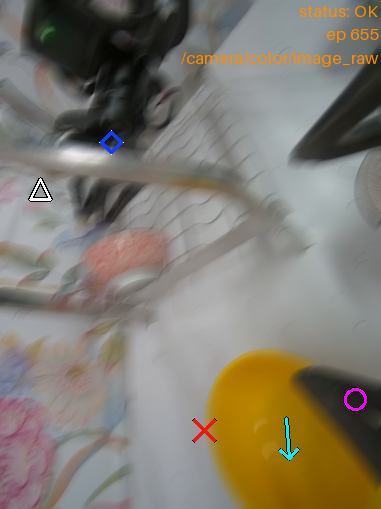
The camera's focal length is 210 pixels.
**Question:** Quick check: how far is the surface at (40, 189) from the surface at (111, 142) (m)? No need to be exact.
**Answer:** 0.39

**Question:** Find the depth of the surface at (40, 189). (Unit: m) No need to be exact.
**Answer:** 0.53

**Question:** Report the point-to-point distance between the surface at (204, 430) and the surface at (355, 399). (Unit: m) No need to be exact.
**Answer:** 0.23

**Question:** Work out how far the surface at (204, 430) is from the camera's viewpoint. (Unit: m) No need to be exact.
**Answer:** 0.24

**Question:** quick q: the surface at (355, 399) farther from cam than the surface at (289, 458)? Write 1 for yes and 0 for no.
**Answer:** 0

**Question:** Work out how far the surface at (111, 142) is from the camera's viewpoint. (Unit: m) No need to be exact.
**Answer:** 0.24

